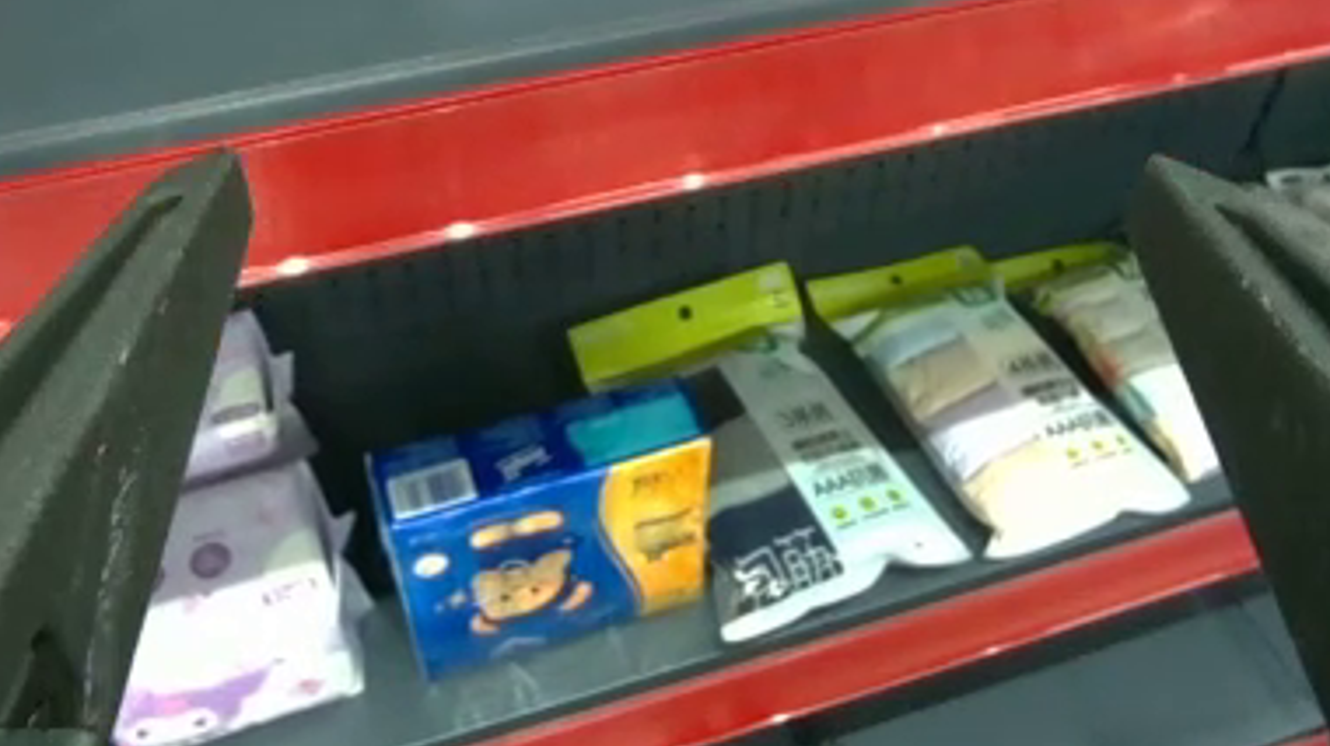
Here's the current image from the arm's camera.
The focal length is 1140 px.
**Along the camera axes (x right, y down, z forward), how far is the white packet from the camera in each direction? Give signed values in cm.**
25.9, 13.3, 68.0

